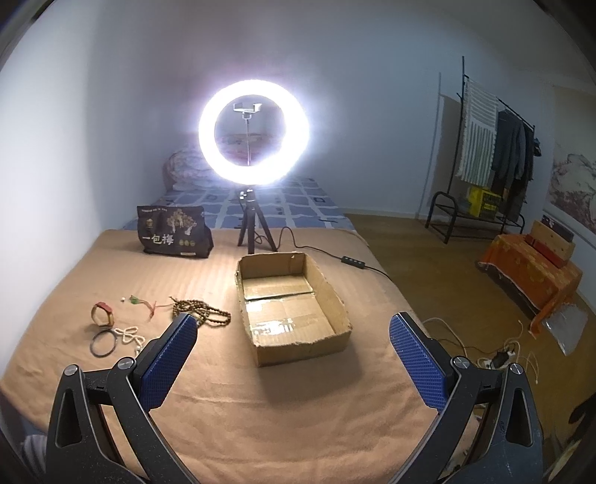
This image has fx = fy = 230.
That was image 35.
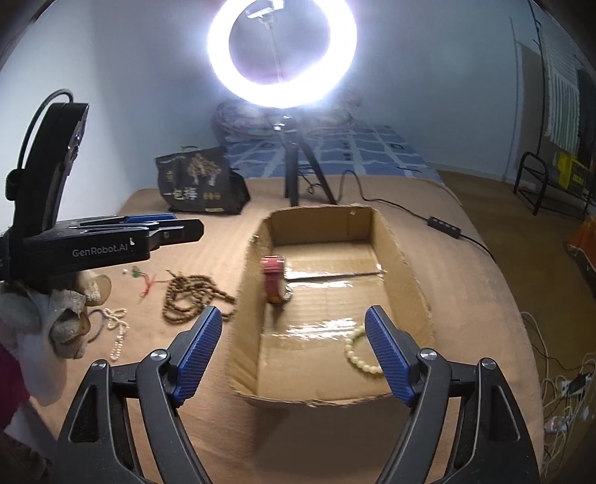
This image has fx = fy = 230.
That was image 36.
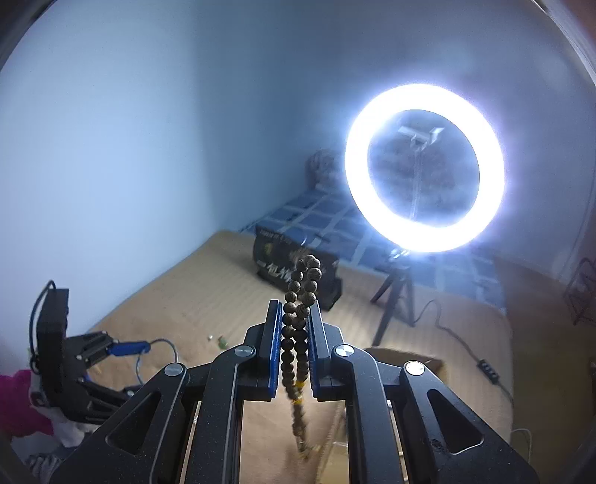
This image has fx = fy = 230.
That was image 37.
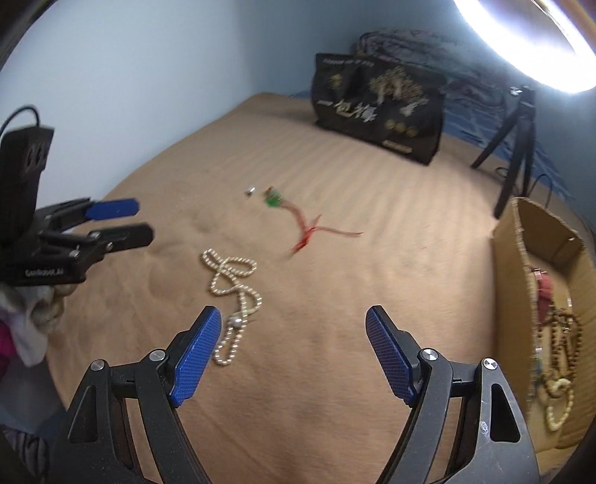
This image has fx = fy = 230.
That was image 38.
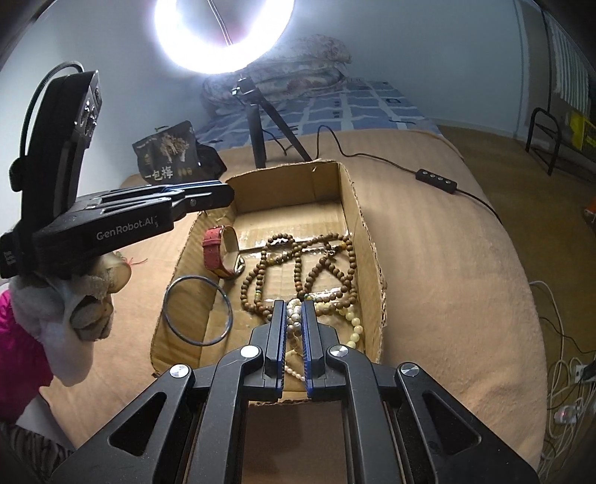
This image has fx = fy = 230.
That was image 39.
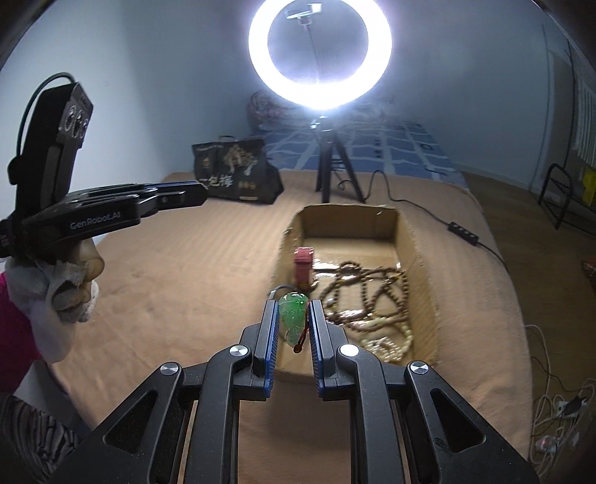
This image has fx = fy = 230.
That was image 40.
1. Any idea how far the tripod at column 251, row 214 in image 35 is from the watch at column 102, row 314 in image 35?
roughly 45.7 centimeters
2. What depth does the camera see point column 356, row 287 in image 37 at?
Roughly 58.0 centimeters.
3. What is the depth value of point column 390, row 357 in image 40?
Approximately 21.5 centimeters.
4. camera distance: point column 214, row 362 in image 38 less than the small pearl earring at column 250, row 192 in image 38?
Yes.
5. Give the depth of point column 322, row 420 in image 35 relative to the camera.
Somewhere near 26.0 centimeters.
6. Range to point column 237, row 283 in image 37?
Estimated at 59.6 centimeters.
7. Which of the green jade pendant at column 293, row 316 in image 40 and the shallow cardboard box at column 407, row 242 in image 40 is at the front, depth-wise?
The green jade pendant.
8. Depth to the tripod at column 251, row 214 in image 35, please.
58.9 centimeters.
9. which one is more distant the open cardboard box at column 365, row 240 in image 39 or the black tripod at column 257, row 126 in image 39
Farther: the black tripod
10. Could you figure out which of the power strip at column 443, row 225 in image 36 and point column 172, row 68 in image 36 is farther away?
I think point column 172, row 68 in image 36.
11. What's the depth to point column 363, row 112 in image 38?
Somewhere near 31.8 centimeters.
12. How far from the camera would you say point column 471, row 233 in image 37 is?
Maybe 26.8 centimeters.
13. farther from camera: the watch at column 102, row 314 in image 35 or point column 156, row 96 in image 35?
Point column 156, row 96 in image 35 is the farther one.
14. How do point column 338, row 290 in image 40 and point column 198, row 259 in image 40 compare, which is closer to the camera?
Going with point column 338, row 290 in image 40.
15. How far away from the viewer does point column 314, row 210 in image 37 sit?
105.4 centimeters.
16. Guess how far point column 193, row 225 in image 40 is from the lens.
That's 48.7 centimeters.
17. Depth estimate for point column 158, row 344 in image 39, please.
Around 15.1 centimeters.
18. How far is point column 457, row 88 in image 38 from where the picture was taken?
It's about 60.9 centimeters away.
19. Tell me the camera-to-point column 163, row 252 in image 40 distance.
Close to 42.3 centimeters.
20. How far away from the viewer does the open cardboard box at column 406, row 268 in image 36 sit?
Roughly 22.9 centimeters.
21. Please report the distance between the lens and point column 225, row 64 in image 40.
82.6 centimeters.
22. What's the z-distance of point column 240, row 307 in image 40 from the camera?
It's 30.8 centimeters away.
